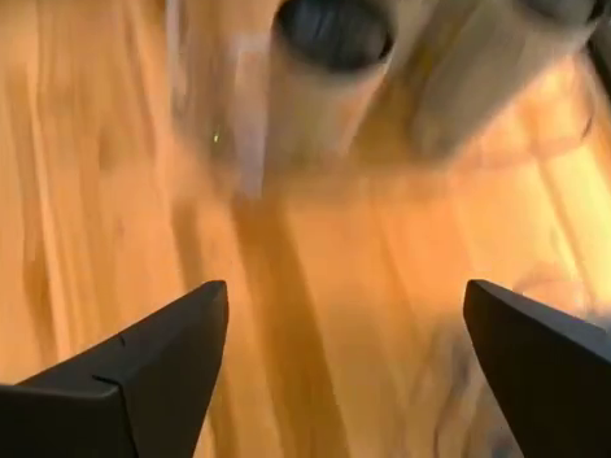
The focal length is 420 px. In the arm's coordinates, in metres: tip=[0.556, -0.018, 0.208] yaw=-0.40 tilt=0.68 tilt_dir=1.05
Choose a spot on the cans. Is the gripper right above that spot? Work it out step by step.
Cans: pixel (335, 30)
Going straight down, the gripper lands at: (300, 339)
Error right in the image ~ 0.014 m
Error up in the image ~ 0.186 m
Image right, in the arm's axes = (cos(yaw), sin(yaw)) = (cos(-0.40), sin(-0.40)) = (0.921, -0.389)
Image up, in the arm's axes = (-sin(yaw), cos(yaw)) = (0.389, 0.921)
Move = error right * image right + error up * image up = 0.014 * (0.921, -0.389) + 0.186 * (0.389, 0.921) = (0.085, 0.166) m
Target = tip + move = (0.556, -0.018) + (0.085, 0.166) = (0.641, 0.148) m
Length of the move = sqrt(0.085**2 + 0.166**2) = 0.186 m
Lined up (within 0.02 m)? 0.186 >= 0.02, so no
